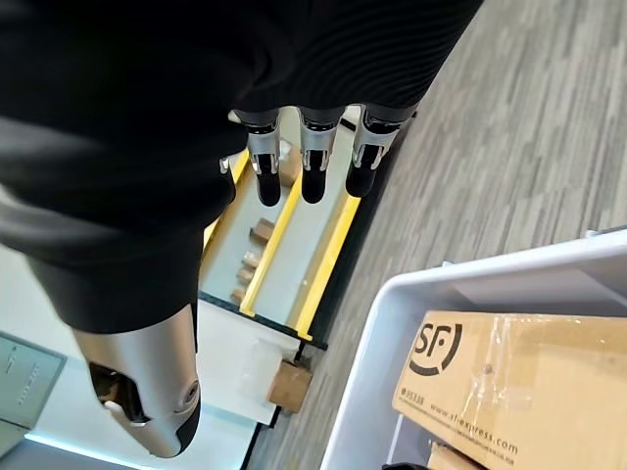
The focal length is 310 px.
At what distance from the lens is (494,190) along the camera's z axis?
89.1 centimetres

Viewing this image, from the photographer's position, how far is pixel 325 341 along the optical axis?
146.8 cm

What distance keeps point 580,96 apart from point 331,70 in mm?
1030

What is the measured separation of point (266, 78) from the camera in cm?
6.8

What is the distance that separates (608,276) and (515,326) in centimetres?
7.3

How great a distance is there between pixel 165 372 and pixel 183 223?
39 mm

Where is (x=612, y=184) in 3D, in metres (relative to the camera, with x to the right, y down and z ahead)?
(0.635, -0.132, 0.618)

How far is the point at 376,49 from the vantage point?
0.248ft

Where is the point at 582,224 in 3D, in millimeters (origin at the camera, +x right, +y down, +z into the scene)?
(591, -53, 643)

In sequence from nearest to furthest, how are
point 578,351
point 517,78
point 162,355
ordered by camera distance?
point 162,355 → point 578,351 → point 517,78

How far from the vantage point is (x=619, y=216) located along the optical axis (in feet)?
1.91

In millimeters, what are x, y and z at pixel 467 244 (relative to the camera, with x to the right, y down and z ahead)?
(489, -16, 896)

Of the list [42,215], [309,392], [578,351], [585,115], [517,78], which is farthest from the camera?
[309,392]

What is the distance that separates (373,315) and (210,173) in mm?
361

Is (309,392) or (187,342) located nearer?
(187,342)

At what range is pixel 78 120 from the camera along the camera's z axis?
0.04m

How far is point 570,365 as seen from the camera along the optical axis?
0.697ft

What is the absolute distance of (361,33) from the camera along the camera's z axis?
0.230 ft

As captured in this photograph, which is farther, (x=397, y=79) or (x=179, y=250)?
(x=397, y=79)

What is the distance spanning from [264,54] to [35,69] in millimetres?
36

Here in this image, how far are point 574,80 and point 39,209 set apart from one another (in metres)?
1.15

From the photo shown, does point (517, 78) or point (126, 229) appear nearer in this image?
point (126, 229)

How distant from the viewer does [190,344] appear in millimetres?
78
